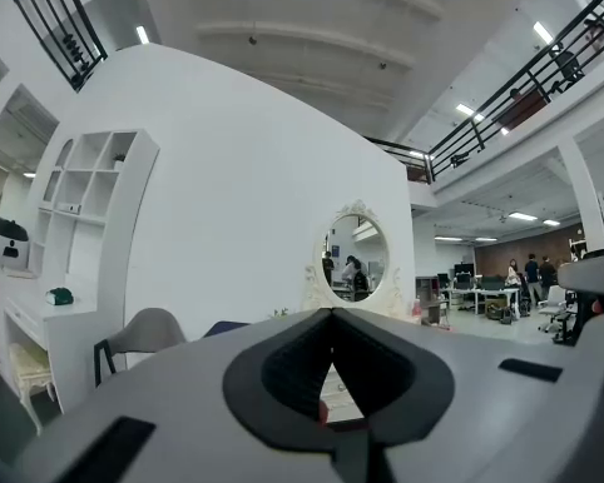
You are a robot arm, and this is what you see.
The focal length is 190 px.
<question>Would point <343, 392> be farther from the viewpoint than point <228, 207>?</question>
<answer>No.</answer>
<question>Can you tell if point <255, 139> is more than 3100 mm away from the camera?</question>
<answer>No.</answer>
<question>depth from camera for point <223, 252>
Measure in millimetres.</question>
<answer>1154 mm.</answer>
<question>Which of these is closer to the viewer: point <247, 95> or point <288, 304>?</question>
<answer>Point <288, 304>.</answer>
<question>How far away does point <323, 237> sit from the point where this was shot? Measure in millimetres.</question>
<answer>1174 mm.</answer>
